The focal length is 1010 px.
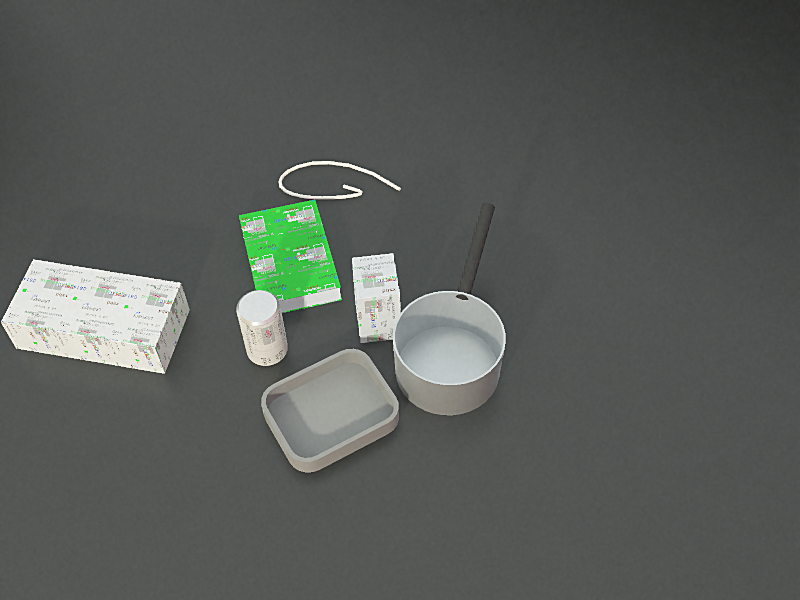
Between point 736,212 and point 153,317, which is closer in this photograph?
point 153,317

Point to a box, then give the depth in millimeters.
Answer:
[97,316], 1578 millimeters

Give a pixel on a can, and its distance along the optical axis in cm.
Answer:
(262, 327), 152.1 cm

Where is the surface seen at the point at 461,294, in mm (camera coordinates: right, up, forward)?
(95, 9, 1574)

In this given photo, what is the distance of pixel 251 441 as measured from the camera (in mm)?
1535

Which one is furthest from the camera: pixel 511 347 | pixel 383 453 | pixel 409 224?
pixel 409 224

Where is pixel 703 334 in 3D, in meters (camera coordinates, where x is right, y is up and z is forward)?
(0.490, -0.056, 1.638)

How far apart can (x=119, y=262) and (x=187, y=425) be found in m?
0.352

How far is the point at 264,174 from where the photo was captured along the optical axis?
1.851 metres

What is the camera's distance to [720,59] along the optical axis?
2016mm

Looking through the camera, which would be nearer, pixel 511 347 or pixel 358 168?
pixel 511 347

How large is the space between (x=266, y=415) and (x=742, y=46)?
123.4cm

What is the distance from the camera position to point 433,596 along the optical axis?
1.394 meters

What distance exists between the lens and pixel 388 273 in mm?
1561

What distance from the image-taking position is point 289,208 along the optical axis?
69.11 inches

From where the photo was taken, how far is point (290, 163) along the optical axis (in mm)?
1866

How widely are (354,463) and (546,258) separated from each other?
0.498 m

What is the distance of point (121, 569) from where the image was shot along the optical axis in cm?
142.1

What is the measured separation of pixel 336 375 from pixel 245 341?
0.152 meters
